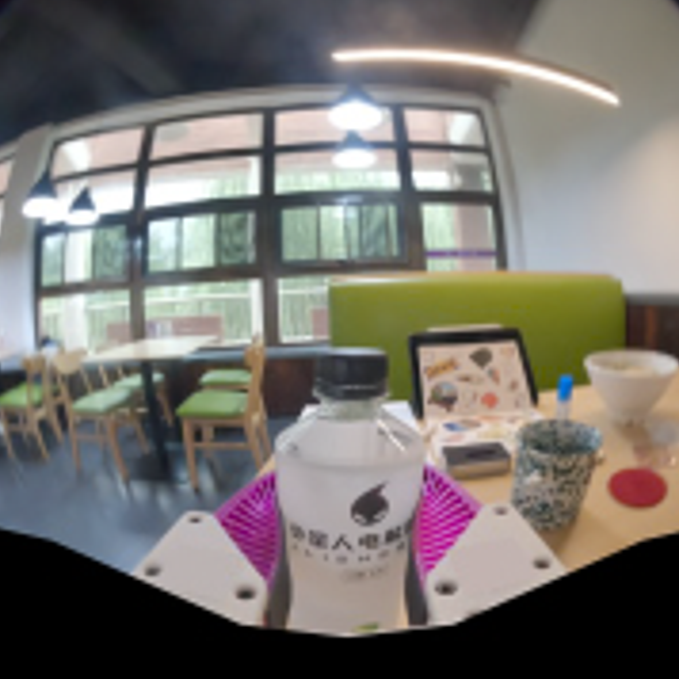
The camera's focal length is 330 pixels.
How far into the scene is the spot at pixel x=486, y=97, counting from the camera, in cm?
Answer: 260 cm
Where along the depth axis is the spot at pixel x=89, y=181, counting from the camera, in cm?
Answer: 253 cm
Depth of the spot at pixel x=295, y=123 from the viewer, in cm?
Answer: 288 cm
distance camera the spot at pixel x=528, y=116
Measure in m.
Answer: 1.99 m
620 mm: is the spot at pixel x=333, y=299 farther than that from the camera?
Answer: yes
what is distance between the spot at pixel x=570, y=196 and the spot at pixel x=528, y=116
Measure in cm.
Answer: 93 cm
